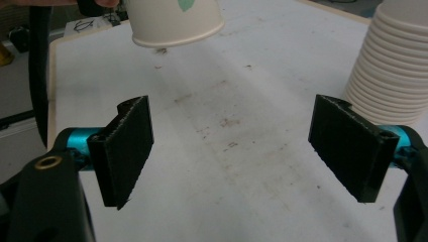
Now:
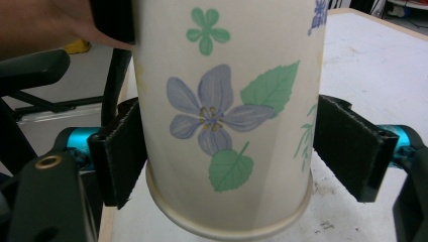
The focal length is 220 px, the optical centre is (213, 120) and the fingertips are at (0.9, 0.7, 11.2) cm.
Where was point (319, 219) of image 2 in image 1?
[227, 141]
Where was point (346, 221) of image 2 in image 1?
[247, 139]
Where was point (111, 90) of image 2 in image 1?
[38, 87]
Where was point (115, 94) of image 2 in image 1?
[44, 92]
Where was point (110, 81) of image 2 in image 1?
[33, 67]
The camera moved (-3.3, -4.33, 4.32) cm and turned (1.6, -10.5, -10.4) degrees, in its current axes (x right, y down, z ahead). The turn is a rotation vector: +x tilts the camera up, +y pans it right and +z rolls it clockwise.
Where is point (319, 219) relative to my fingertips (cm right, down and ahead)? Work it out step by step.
In image 1: (227, 141)
Lens distortion: small
Corrected for the turn = (227, 141) rotated by (-1.6, 10.5, 10.4) degrees = (264, 154)
Shift in y = 154 − 219 = -65 px
Pixels from centre = 154 − 120 = 34 px
Depth = (focal length × move down − pixels from centre × move ahead) ÷ shift = (220 × (-4.33) − 34 × 4.32) ÷ (-65) = (-952.6 − 146.88) ÷ (-65) = -1099.48 ÷ (-65) = 16.9 cm
Right of the camera = (x − centre x) × depth ÷ focal length = (319 − 213) × 16.9 ÷ 220 = 8.1 cm
Down from the camera = (y − centre y) × depth ÷ focal length = (219 − 120) × 16.9 ÷ 220 = 7.6 cm
From the fingertips = (right, down, depth) − fingertips = (8.1, 7.6, 16.9) − (0.9, 0.7, 11.2) = (7.2, 6.9, 5.7) cm
Would closing now pinch that exact spot? no
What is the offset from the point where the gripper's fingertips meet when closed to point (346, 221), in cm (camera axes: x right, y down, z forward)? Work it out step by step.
In image 1: (247, 139)
Lens distortion: small
Corrected for the turn = (247, 139) rotated by (-1.6, 10.5, 10.4) degrees = (285, 156)
Shift in y = 156 − 221 = -65 px
Pixels from centre = 156 − 120 = 36 px
Depth = (focal length × move down − pixels from centre × move ahead) ÷ shift = (220 × (-4.33) − 36 × 4.32) ÷ (-65) = (-952.6 − 155.52) ÷ (-65) = -1108.12 ÷ (-65) = 17.0 cm
Right of the camera ≈ 10.4 cm
Down from the camera ≈ 7.9 cm
From the fingertips = (right, down, depth) − fingertips = (10.4, 7.9, 17.0) − (0.9, 0.7, 11.2) = (9.5, 7.2, 5.8) cm
Would closing now pinch that exact spot? no
